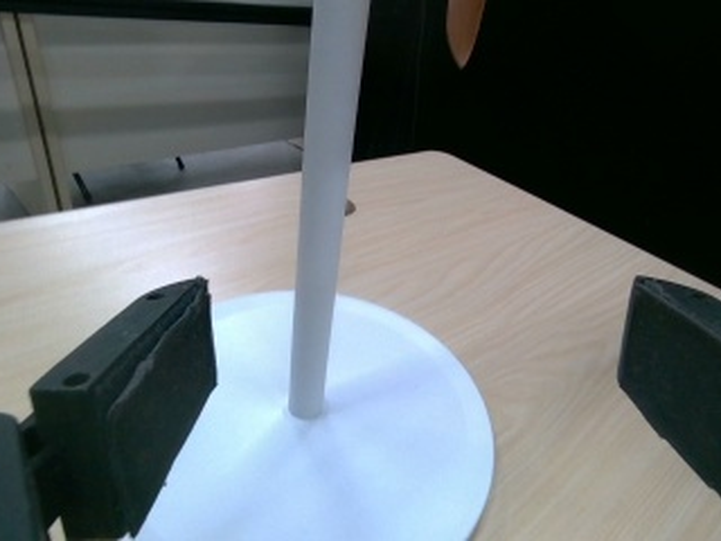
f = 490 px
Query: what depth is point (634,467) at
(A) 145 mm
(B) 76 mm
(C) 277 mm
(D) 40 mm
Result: C
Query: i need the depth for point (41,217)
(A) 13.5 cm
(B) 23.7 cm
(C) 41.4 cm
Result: C
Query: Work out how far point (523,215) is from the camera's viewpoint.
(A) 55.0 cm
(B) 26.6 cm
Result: A
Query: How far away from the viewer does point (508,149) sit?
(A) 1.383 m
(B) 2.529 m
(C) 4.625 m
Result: A
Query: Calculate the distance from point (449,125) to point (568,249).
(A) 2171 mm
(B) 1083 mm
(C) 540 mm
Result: B
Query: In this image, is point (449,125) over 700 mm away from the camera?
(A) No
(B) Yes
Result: B
